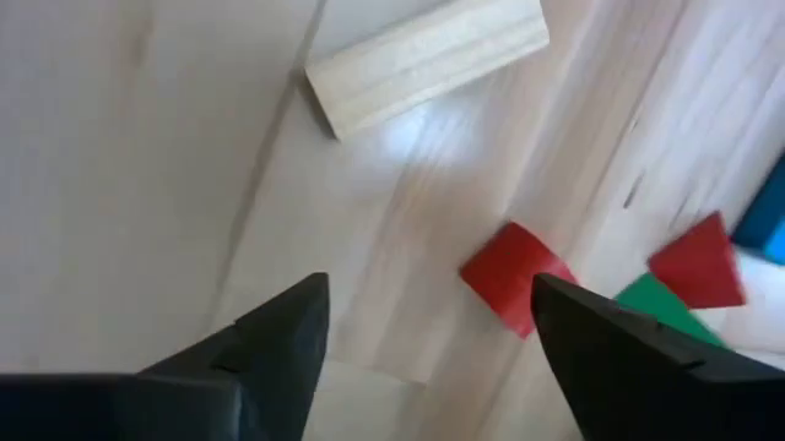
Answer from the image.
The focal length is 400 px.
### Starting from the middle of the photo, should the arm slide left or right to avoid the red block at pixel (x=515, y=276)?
Left

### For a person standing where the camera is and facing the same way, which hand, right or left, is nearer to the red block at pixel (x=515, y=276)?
Right

